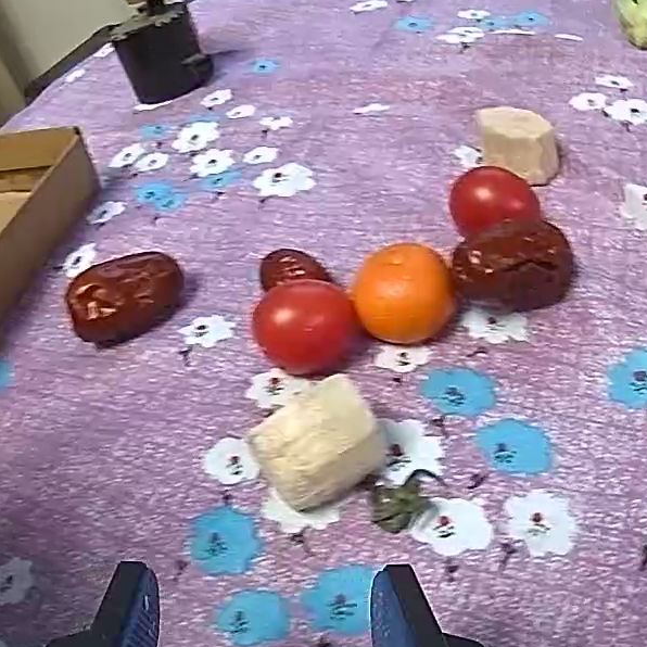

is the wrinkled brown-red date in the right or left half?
left
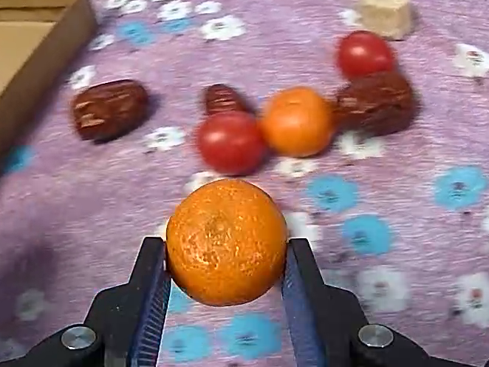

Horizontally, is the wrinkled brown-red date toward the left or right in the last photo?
left
